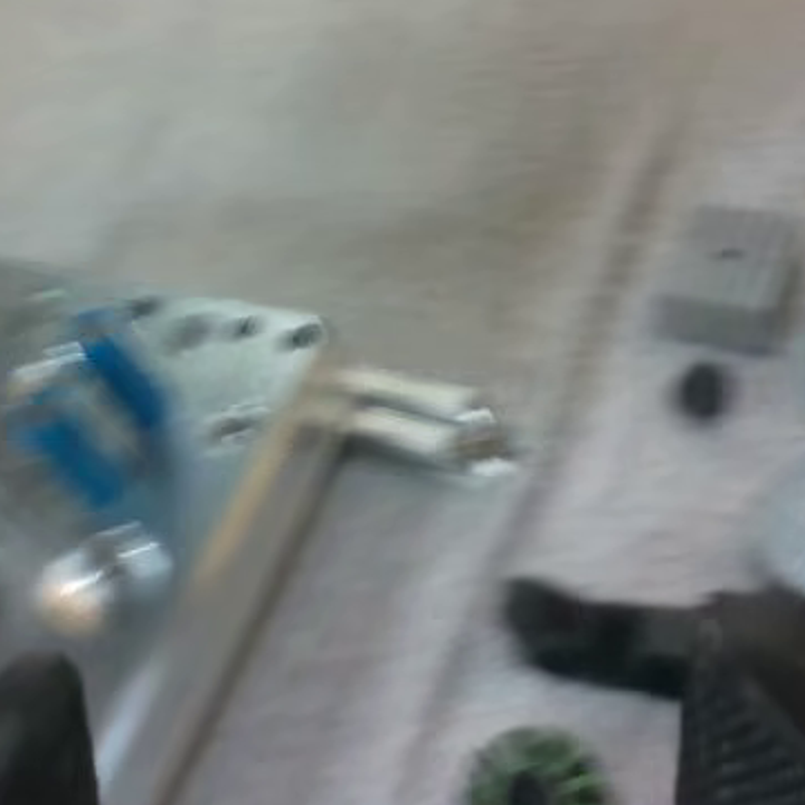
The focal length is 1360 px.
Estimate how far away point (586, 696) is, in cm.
40.7
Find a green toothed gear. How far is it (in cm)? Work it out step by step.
Position in the image: (533, 783)
Endpoints: (468, 781), (604, 781)
Size in pixels = 604 - 468 = 136 px
Real size ≈ 3.6 cm
Depth = focal length · real size / size in pixels = 1360 · 3.6 / 136 = 36.0 cm
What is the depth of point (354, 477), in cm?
47.6
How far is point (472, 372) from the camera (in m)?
0.487
